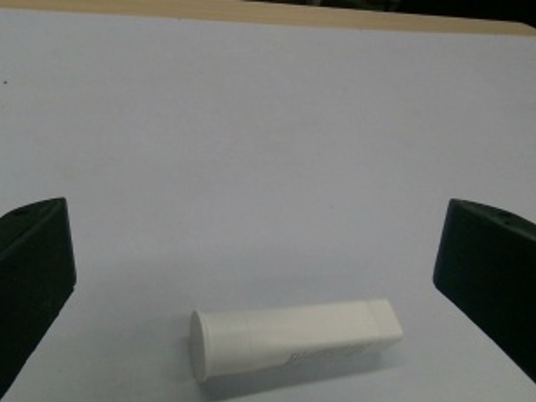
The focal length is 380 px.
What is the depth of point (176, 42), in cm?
32.0
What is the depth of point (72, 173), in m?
0.211
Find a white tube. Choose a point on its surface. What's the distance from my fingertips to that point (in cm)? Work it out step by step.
Where the fingertips would meet: pixel (263, 215), depth ≈ 11.2 cm
White tube: pixel (246, 341), depth ≈ 14.4 cm
Ahead = object depth − fingertip depth = 14.4 − 11.2 = 3.2 cm
Right of the fingertips ≈ -0.4 cm
Down from the fingertips ≈ 4.9 cm
Distance = √(ahead² + right² + down²) = √(3.2² + (-0.4)² + 4.9²) = 5.9 cm
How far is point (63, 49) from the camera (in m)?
0.283
